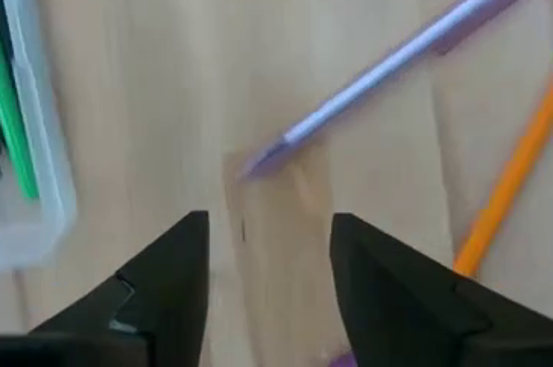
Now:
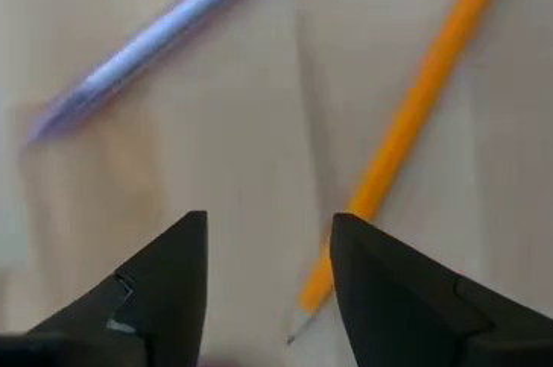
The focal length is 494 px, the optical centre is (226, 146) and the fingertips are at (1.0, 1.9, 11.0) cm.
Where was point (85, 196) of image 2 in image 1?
[277, 222]
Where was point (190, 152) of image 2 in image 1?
[355, 190]
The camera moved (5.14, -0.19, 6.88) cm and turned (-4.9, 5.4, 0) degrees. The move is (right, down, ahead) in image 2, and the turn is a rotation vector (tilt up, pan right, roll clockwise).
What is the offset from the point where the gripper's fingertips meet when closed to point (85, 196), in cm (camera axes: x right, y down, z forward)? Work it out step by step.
In image 1: (277, 222)
Lens distortion: small
With the camera's turn undone = (277, 222) rotated by (4.9, -5.4, 0) degrees = (230, 179)
Disparity in x = 230 − 85 = 145 px
Pixels from centre = 230 − 226 = 4 px
Depth = (focal length × move right − pixels from centre × move ahead) ÷ disparity = (494 × 5.14 − 4 × 6.88) ÷ 145 = (2539.16 − 27.52) ÷ 145 = 2511.64 ÷ 145 = 17.3 cm
Right of the camera = (x − centre x) × depth ÷ focal length = (85 − 226) × 17.3 ÷ 494 = -4.9 cm
Down from the camera = (y − centre y) × depth ÷ focal length = (196 − 146) × 17.3 ÷ 494 = 1.8 cm
Offset = (right, down, depth) − fingertips = (-4.9, 1.8, 17.3) − (1.0, 1.9, 11.0) = (-5.9, -0.1, 6.3) cm
Is that point where the fingertips would close? no
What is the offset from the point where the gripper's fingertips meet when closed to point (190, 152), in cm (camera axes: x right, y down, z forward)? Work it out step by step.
In image 1: (355, 190)
Lens distortion: small
With the camera's turn undone = (355, 190) rotated by (4.9, -5.4, 0) degrees = (306, 147)
Disparity in x = 306 − 190 = 116 px
Pixels from centre = 306 − 226 = 80 px
Depth = (focal length × move right − pixels from centre × move ahead) ÷ disparity = (494 × 5.14 − 80 × 6.88) ÷ 116 = (2539.16 − 550.4) ÷ 116 = 1988.76 ÷ 116 = 17.1 cm
Right of the camera = (x − centre x) × depth ÷ focal length = (190 − 226) × 17.1 ÷ 494 = -1.2 cm
Down from the camera = (y − centre y) × depth ÷ focal length = (152 − 146) × 17.1 ÷ 494 = 0.2 cm
Offset = (right, down, depth) − fingertips = (-1.2, 0.2, 17.1) − (1.0, 1.9, 11.0) = (-2.2, -1.7, 6.1) cm
Is that point where the fingertips would close? no
